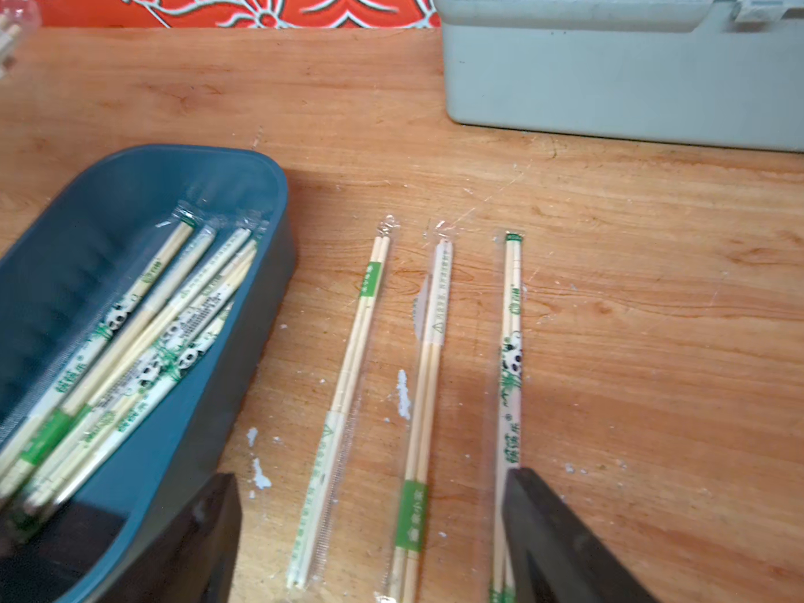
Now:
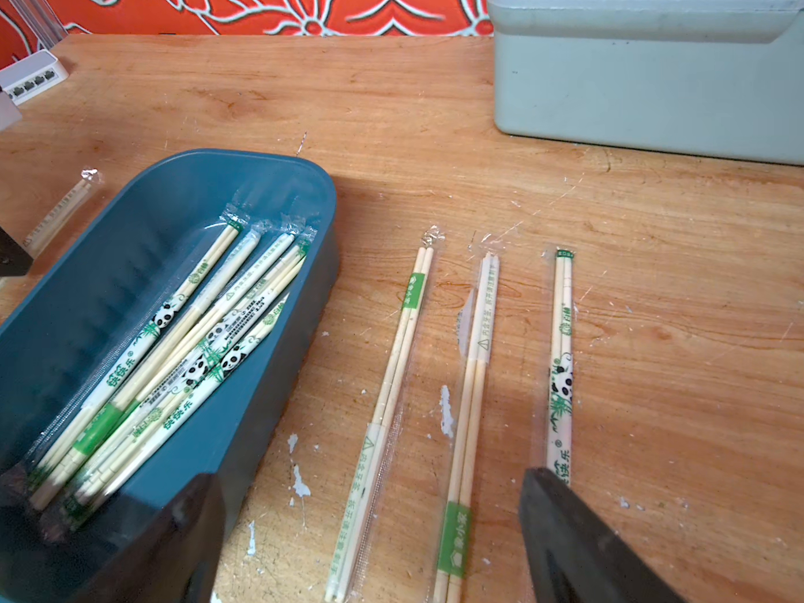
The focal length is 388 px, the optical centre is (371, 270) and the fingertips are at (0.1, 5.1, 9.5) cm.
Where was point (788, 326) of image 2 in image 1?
[713, 295]
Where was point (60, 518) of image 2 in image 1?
[7, 532]
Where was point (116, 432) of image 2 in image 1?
[67, 439]
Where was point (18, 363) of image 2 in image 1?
out of view
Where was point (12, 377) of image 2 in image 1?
out of view
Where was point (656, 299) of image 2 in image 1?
[597, 276]
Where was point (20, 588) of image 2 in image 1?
out of view
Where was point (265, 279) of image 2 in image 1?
[221, 275]
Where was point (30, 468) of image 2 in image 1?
out of view
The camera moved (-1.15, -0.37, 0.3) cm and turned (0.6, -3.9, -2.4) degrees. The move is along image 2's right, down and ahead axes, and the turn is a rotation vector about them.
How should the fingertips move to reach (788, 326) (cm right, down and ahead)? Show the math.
In image 1: (713, 295)
Lens distortion: small
Corrected for the turn = (713, 295) rotated by (-0.6, 3.9, 2.4) degrees = (762, 317)
Parallax in x = 762 - 788 = -26 px
Pixels from centre = 762 - 371 = 391 px
Depth = (focal length · move right - pixels from centre · move ahead) / parallax = (388 · (-1.15) - 391 · 0.3) / (-26) = (-446.2 - 117.3) / (-26) = -563.5 / (-26) = 21.7 cm
Right of the camera ≈ 23.4 cm
Down from the camera ≈ 2.9 cm
From the fingertips = (right, down, depth) - fingertips = (23.4, 2.9, 21.7) - (0.1, 5.1, 9.5) = (23.3, -2.2, 12.2) cm
Would the fingertips close on that exact spot? no
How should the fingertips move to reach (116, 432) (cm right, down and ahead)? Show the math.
In image 1: (67, 439)
Lens distortion: small
Corrected for the turn = (67, 439) rotated by (-0.6, 3.9, 2.4) degrees = (100, 424)
Parallax in x = 100 - 116 = -16 px
Pixels from centre = 100 - 371 = -271 px
Depth = (focal length · move right - pixels from centre · move ahead) / parallax = (388 · (-1.15) - (-271) · 0.3) / (-16) = (-446.2 - (-81.3)) / (-16) = -364.9 / (-16) = 22.8 cm
Right of the camera ≈ -15.0 cm
Down from the camera ≈ 8.9 cm
From the fingertips = (right, down, depth) - fingertips = (-15.0, 8.9, 22.8) - (0.1, 5.1, 9.5) = (-15.1, 3.8, 13.3) cm
Would the fingertips close on that exact spot? no
